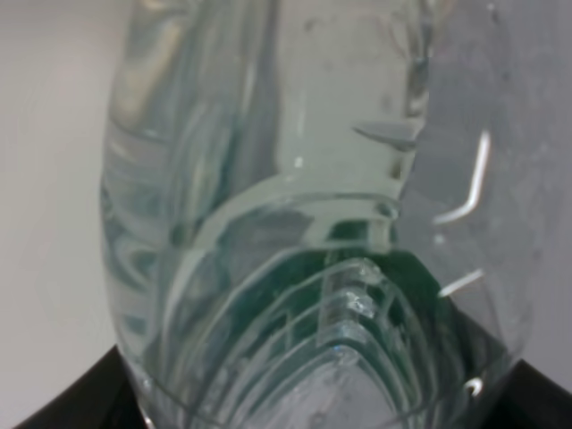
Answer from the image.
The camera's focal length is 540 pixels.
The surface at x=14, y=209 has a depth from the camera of 22.3 centimetres.
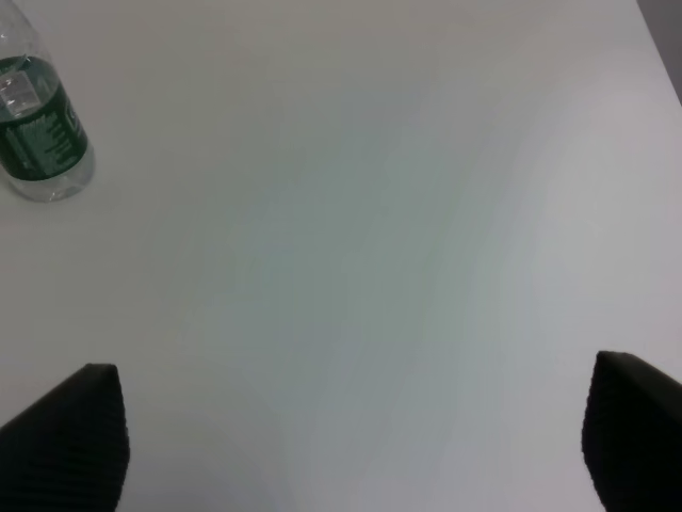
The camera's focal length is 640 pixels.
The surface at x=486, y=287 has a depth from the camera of 38.9 centimetres.
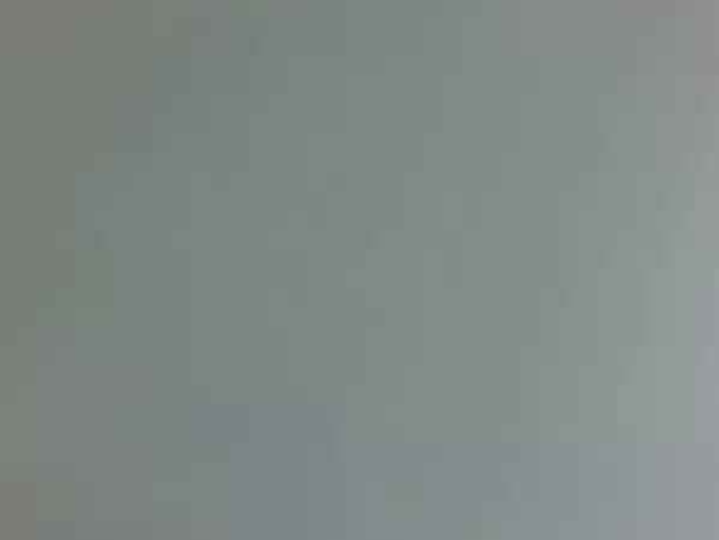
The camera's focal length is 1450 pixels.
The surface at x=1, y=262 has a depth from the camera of 38.3 centimetres.
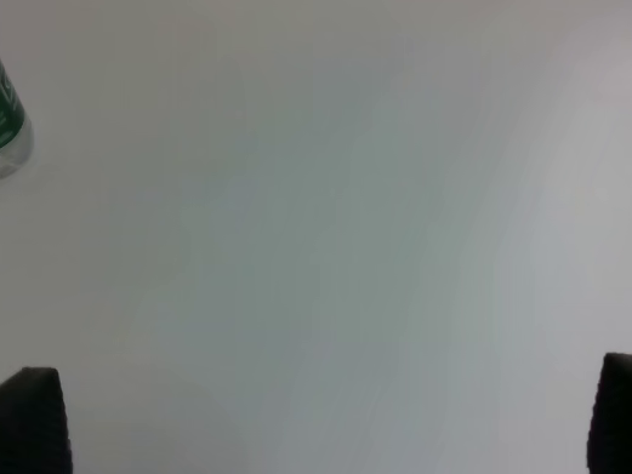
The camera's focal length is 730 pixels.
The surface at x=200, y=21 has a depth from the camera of 49.2 centimetres.
